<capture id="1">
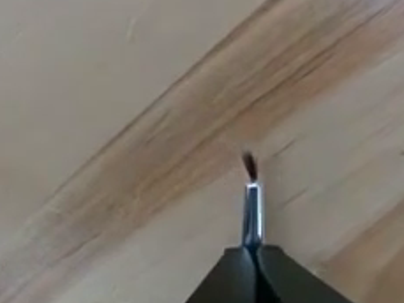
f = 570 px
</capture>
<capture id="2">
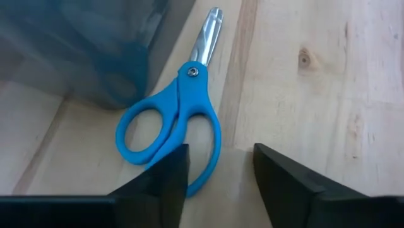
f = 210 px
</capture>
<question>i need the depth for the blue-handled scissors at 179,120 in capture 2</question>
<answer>Maybe 10.4 cm.</answer>
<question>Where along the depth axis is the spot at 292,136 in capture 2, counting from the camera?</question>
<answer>Around 10.6 cm.</answer>
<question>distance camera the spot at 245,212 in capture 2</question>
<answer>Depth: 9.5 cm.</answer>
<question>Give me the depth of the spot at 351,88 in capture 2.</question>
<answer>Roughly 11.3 cm.</answer>
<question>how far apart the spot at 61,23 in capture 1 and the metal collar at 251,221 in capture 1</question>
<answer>About 5.1 cm apart.</answer>
